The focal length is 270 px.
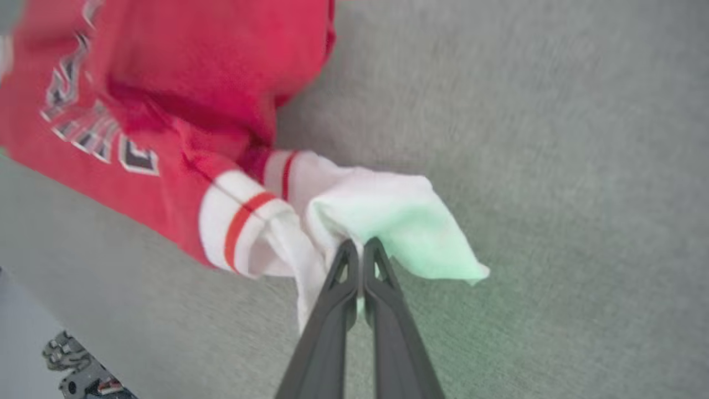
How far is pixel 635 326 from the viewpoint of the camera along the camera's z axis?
4.70 inches

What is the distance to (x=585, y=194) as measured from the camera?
128mm

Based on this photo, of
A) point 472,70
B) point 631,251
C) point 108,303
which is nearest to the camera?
point 631,251

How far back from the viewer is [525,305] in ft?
0.428

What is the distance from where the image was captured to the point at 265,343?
16.7 cm

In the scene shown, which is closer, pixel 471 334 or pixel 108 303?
pixel 471 334

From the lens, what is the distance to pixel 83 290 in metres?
0.222

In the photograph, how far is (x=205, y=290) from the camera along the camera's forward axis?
178mm

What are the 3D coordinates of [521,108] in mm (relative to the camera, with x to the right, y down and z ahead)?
(85, -57, 138)

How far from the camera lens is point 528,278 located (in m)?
0.131

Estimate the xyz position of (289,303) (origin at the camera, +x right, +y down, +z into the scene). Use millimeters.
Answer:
(-39, 49, 161)

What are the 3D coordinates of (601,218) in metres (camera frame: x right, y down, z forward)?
(0.116, -0.001, 0.125)

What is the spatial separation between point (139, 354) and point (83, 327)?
0.074 meters

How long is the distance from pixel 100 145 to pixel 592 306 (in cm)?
26.1

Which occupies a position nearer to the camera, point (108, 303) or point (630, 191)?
point (630, 191)

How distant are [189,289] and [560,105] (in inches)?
9.58

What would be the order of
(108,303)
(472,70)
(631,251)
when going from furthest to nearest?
(108,303) → (472,70) → (631,251)

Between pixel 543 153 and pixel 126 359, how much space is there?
0.318 m

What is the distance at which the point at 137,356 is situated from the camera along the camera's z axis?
0.204 meters

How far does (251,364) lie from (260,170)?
122 mm

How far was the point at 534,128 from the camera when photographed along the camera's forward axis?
13.6 cm

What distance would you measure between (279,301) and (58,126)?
0.166m

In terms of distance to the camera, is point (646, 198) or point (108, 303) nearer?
point (646, 198)
